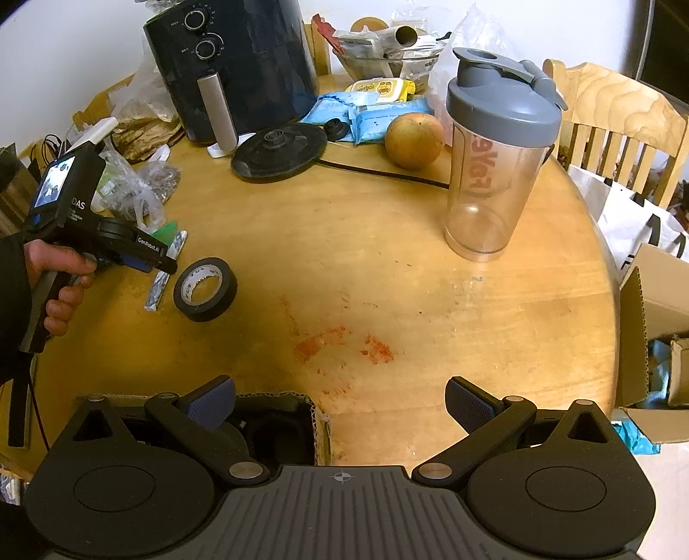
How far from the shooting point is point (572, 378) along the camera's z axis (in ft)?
0.752

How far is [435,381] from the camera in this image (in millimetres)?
249

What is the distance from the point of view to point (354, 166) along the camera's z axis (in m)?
0.389

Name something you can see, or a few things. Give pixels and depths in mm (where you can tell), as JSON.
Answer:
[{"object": "air fryer", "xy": [241, 65]}, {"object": "tape roll", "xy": [206, 290], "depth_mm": 314}, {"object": "small cardboard box", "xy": [319, 420]}, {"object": "shaker bottle", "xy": [495, 160]}, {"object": "chair", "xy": [616, 125]}, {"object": "bar", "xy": [166, 276], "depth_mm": 324}]

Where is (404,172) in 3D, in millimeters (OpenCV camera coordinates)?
(71, -161, 377)

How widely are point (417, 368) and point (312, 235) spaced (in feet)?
0.585

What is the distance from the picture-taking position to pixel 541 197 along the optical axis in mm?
334

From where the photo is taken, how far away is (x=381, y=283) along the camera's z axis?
11.88 inches

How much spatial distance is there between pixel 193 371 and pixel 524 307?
1.035 feet

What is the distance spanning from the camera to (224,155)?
1.448ft

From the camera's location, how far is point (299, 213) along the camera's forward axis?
14.22 inches

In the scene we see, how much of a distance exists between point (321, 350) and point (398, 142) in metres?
0.251

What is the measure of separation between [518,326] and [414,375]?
0.106 metres

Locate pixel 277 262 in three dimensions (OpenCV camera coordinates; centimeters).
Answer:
(-7.2, -4.1, 33.0)

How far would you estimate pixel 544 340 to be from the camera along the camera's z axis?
0.825ft

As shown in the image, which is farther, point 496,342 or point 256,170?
point 256,170

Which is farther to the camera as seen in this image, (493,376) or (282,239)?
(282,239)
